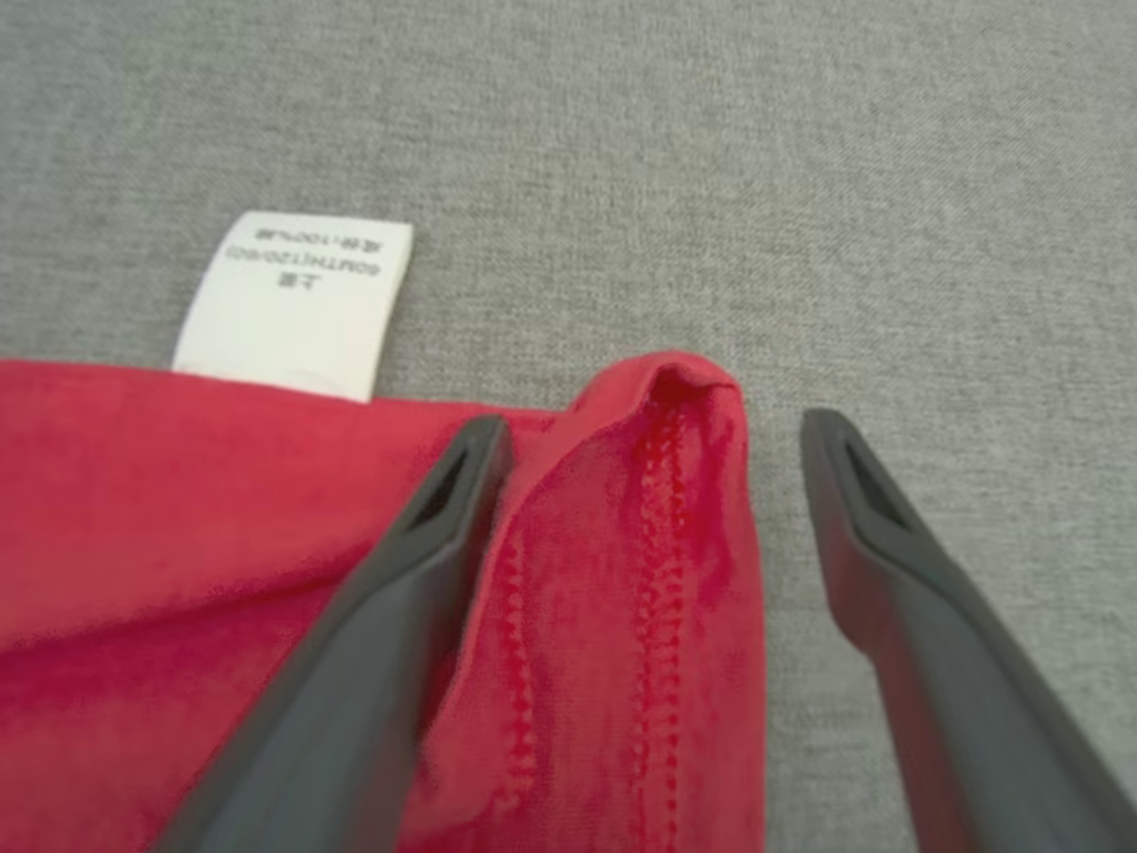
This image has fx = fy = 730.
The label near <290, 313>: how wide? Use metres. Roughly is fine.

0.03

